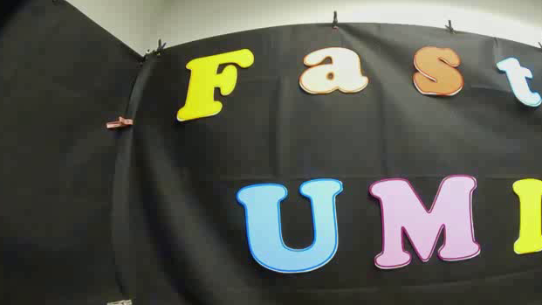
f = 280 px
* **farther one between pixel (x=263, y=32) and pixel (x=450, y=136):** pixel (x=263, y=32)
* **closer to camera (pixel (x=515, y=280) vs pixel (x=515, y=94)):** pixel (x=515, y=280)
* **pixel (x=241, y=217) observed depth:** 880 mm
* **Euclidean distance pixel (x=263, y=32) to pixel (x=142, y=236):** 1024 mm
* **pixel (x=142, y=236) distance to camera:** 945 mm
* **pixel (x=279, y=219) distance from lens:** 856 mm
